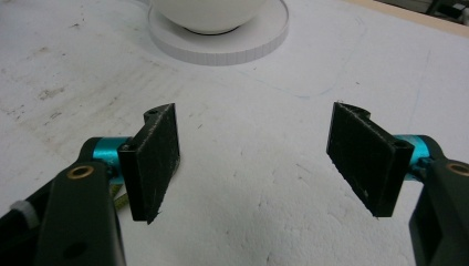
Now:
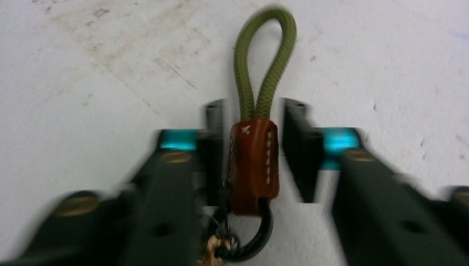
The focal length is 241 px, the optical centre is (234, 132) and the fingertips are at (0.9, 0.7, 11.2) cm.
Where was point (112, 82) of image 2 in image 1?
[58, 161]
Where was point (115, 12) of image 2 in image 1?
[65, 113]
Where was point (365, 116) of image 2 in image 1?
[234, 160]
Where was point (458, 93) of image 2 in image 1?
[299, 135]
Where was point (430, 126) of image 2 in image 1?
[279, 160]
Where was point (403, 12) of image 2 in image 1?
[264, 87]
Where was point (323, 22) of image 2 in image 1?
[209, 101]
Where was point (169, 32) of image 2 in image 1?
[102, 122]
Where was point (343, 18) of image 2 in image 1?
[223, 96]
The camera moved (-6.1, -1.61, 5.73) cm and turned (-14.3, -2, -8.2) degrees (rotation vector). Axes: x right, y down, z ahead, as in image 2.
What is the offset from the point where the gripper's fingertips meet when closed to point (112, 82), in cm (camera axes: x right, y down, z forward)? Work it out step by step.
Same point in image 1: (58, 161)
Lens distortion: small
Corrected for the turn = (58, 161) rotated by (14.3, 2, 8.2) degrees = (70, 76)
Parallax in x = 70 − 112 = -42 px
Pixels from centre = 70 − 234 = -164 px
Depth = (focal length × move right − pixels from centre × move ahead) / parallax = (241 × (-6.1) − (-164) × 5.73) / (-42) = (-1470.1 − (-939.72)) / (-42) = -530.38 / (-42) = 12.6 cm
Right of the camera = (x − centre x) × depth / focal length = (112 − 234) × 12.6 / 241 = -6.4 cm
Down from the camera = (y − centre y) × depth / focal length = (82 − 132) × 12.6 / 241 = -2.6 cm
Offset = (right, down, depth) − fingertips = (-6.4, -2.6, 12.6) − (0.9, 0.7, 11.2) = (-7.3, -3.3, 1.4) cm
Between the fingers? no
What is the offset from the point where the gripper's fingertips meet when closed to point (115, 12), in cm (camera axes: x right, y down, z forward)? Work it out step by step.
Same point in image 1: (65, 113)
Lens distortion: small
Corrected for the turn = (65, 113) rotated by (14.3, 2, 8.2) degrees = (76, 26)
Parallax in x = 76 − 115 = -39 px
Pixels from centre = 76 − 234 = -158 px
Depth = (focal length × move right − pixels from centre × move ahead) / parallax = (241 × (-6.1) − (-158) × 5.73) / (-39) = (-1470.1 − (-905.34)) / (-39) = -564.76 / (-39) = 14.5 cm
Right of the camera = (x − centre x) × depth / focal length = (115 − 234) × 14.5 / 241 = -7.2 cm
Down from the camera = (y − centre y) × depth / focal length = (12 − 132) × 14.5 / 241 = -7.2 cm
Offset = (right, down, depth) − fingertips = (-7.2, -7.2, 14.5) − (0.9, 0.7, 11.2) = (-8.1, -7.9, 3.3) cm
Between the fingers? no
